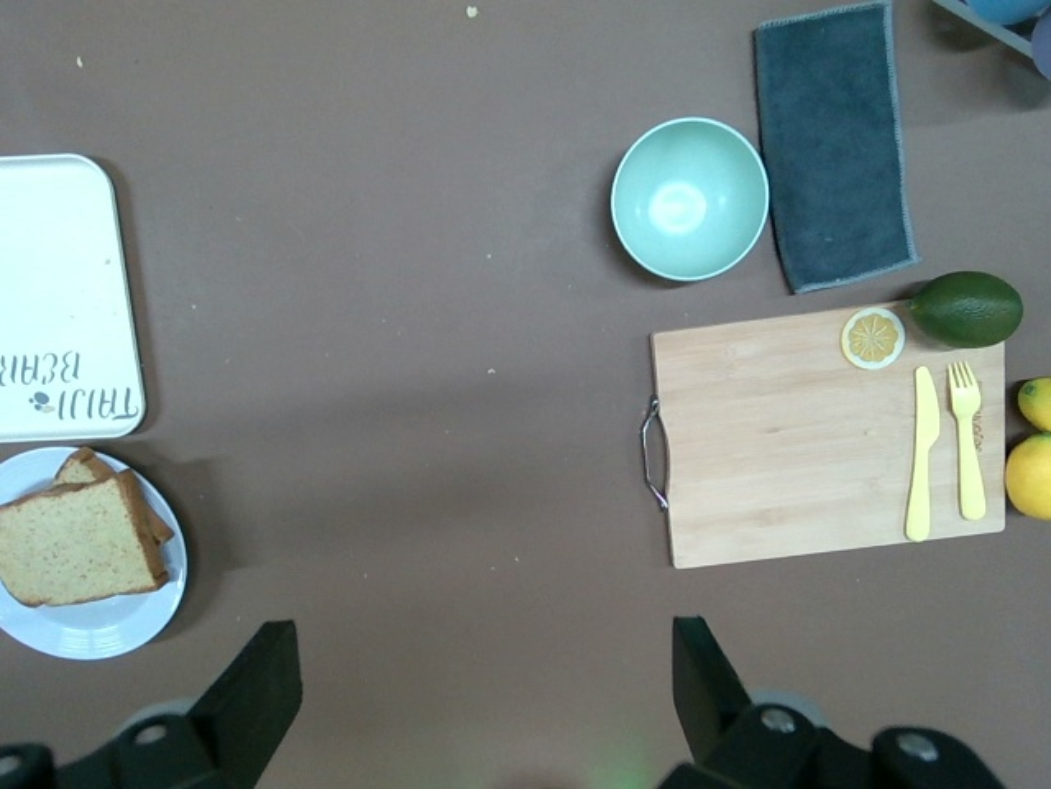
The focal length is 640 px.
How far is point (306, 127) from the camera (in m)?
0.57
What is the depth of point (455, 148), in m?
0.58
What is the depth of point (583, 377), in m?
0.61
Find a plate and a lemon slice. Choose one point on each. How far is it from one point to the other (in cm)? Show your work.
Plate: at (115, 625), depth ~ 63.5 cm
Lemon slice: at (874, 332), depth ~ 59.1 cm
Difference in the image plane ~ 79.5 cm
Depth difference = 63.5 - 59.1 = 4.4 cm
Distance = sqrt(difference in the image plane**2 + depth difference**2) = sqrt(79.5**2 + 4.4**2) = 79.6 cm
